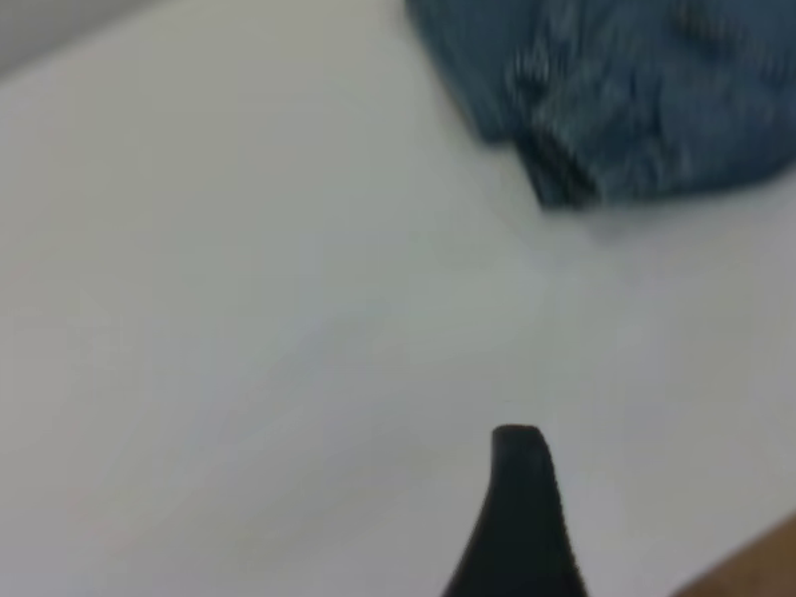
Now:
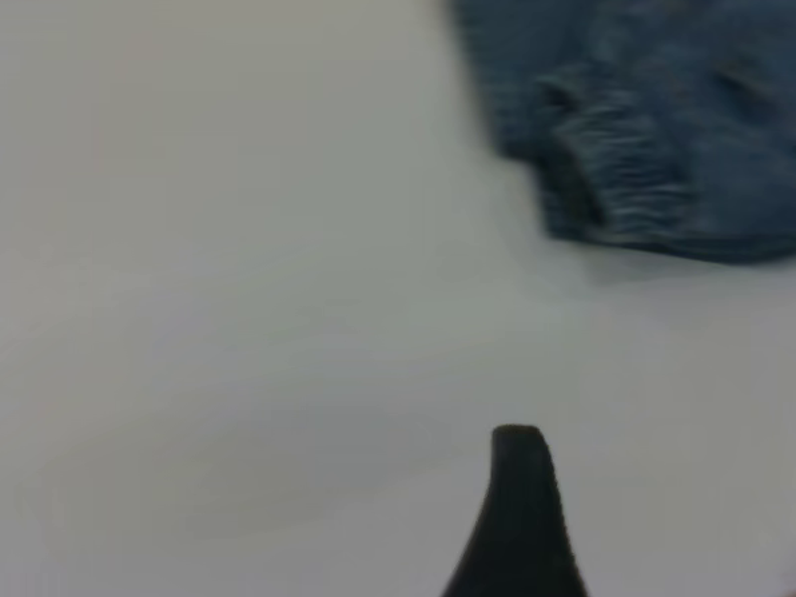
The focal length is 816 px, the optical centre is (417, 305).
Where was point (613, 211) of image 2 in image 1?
[598, 176]
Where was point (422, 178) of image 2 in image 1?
[419, 181]
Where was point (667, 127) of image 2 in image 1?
[634, 86]
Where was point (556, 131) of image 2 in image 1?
[533, 111]
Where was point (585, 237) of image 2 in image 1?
[580, 204]
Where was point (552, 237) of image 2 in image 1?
[546, 210]
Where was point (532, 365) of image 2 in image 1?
[554, 334]
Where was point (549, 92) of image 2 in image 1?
[520, 75]
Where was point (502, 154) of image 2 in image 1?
[487, 143]
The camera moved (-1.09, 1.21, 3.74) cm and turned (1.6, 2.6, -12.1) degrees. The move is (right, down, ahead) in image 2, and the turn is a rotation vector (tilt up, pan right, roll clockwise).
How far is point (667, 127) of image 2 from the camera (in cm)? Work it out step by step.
Same point in image 1: (634, 86)
Lens distortion: small
Without the rotation = (634, 86) rotated by (-1.6, -2.6, 12.1) degrees = (632, 158)
Disparity in x = 632 − 667 = -35 px
Pixels from centre = 632 − 417 = 215 px
Depth = (focal length × move right − pixels from centre × move ahead) ÷ disparity = (816 × (-1.09) − 215 × 3.74) ÷ (-35) = (-889.44 − 804.1) ÷ (-35) = -1693.54 ÷ (-35) = 48.4 cm
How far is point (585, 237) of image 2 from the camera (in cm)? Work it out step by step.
Same point in image 1: (580, 204)
Lens distortion: small
Without the rotation = (580, 204) rotated by (-1.6, -2.6, 12.1) degrees = (557, 260)
Disparity in x = 557 − 585 = -28 px
Pixels from centre = 557 − 417 = 140 px
Depth = (focal length × move right − pixels from centre × move ahead) ÷ disparity = (816 × (-1.09) − 140 × 3.74) ÷ (-28) = (-889.44 − 523.6) ÷ (-28) = -1413.04 ÷ (-28) = 50.5 cm
